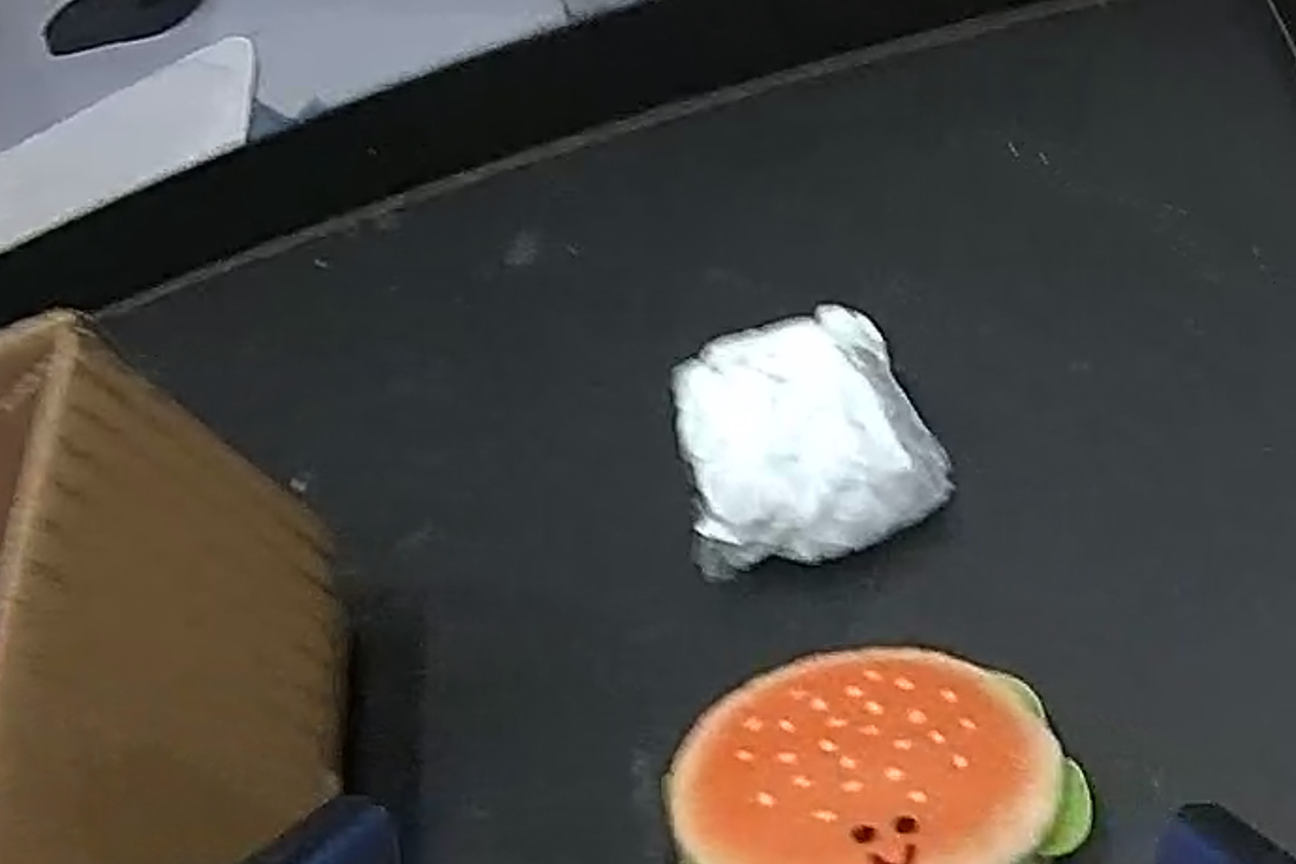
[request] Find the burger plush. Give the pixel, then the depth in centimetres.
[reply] (878, 797), 19.9 cm
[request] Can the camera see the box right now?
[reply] Yep.
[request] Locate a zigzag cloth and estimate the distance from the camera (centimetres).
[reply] I can't find the zigzag cloth in this picture.
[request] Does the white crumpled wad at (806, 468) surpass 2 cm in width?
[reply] Yep.
